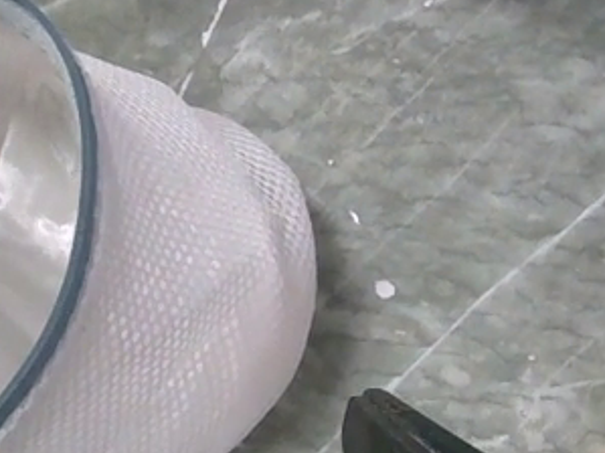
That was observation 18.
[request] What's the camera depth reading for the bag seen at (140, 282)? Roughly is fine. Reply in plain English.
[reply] From the lens, the bag seen at (140, 282) is about 0.23 m away.
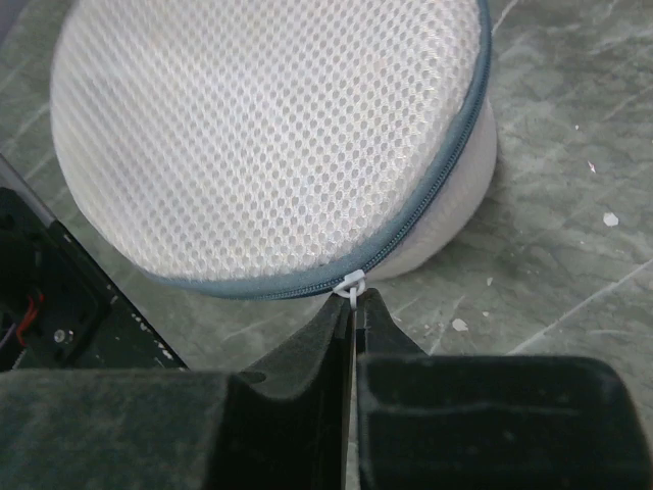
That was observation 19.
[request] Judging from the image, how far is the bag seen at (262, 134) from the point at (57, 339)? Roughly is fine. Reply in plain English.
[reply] The straight-line distance between the bag seen at (262, 134) and the point at (57, 339) is 0.31 m.
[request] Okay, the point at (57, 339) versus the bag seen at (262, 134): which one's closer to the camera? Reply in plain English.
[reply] Between the point at (57, 339) and the bag seen at (262, 134), the one closer to the camera is the bag seen at (262, 134).
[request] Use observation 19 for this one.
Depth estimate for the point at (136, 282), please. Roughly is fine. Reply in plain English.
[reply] From the lens, the point at (136, 282) is about 0.36 m away.
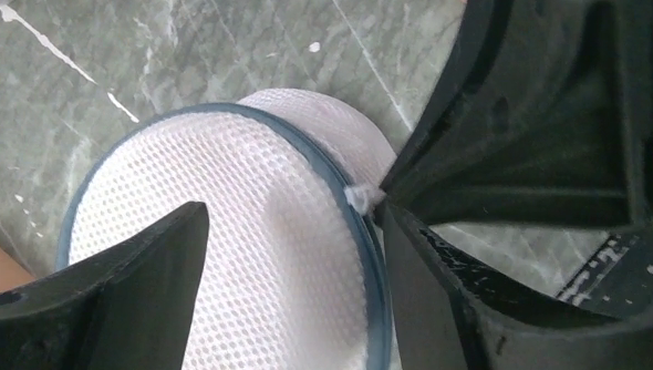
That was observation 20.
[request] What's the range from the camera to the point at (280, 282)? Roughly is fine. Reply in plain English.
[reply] The point at (280, 282) appears at a camera distance of 0.17 m.
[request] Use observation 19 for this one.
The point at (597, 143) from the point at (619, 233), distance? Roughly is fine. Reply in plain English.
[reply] The actual distance between the point at (597, 143) and the point at (619, 233) is close to 0.05 m.
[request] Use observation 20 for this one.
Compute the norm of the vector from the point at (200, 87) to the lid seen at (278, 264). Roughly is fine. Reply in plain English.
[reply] Taking depth into account, the point at (200, 87) and the lid seen at (278, 264) are 0.19 m apart.
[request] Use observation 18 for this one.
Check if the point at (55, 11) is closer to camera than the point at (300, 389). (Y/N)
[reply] N
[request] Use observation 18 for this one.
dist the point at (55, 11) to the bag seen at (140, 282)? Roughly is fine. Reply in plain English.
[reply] From the point at (55, 11) to the bag seen at (140, 282) it is 0.23 m.
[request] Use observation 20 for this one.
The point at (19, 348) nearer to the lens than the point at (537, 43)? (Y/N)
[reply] Y
